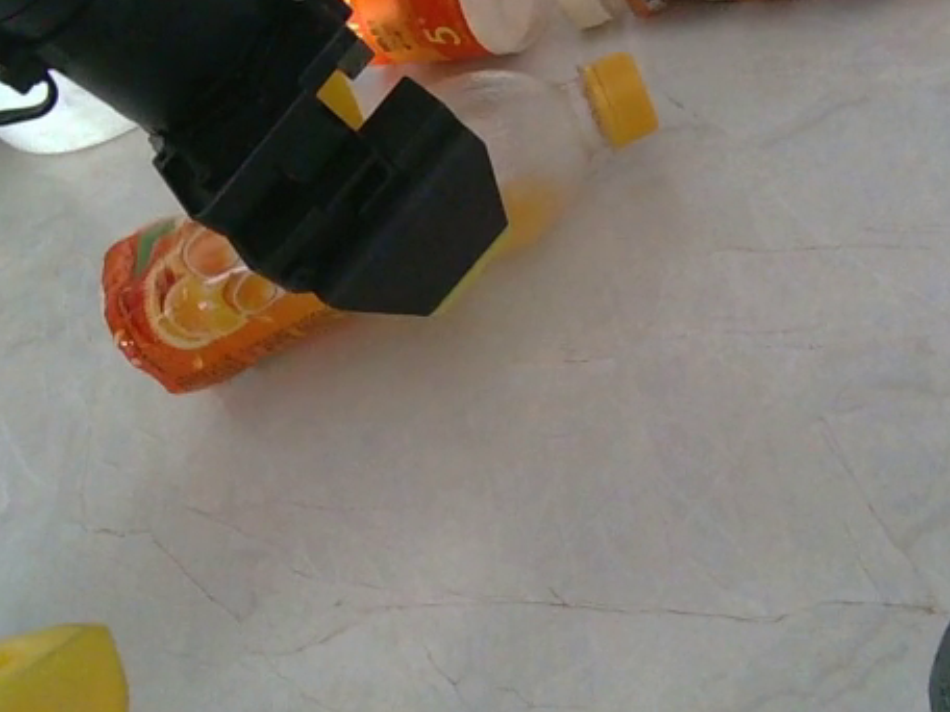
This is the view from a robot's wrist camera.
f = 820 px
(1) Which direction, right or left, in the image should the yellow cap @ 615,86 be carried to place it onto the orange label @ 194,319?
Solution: left
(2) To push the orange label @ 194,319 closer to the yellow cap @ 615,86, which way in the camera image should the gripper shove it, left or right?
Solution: right
